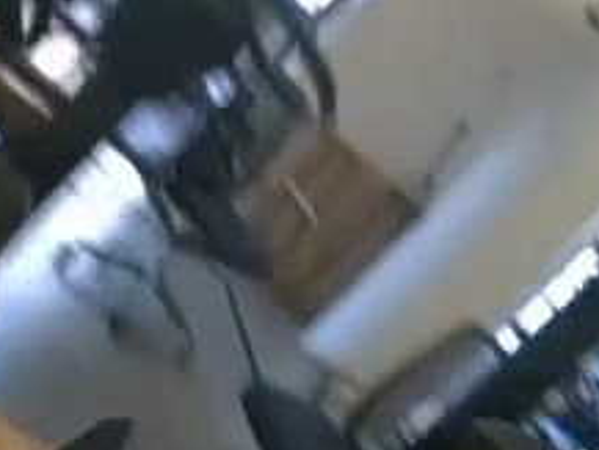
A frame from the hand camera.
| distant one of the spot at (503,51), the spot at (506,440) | The spot at (503,51). |
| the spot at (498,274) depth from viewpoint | 4.66 meters. |
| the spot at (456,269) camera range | 4.68 meters. |
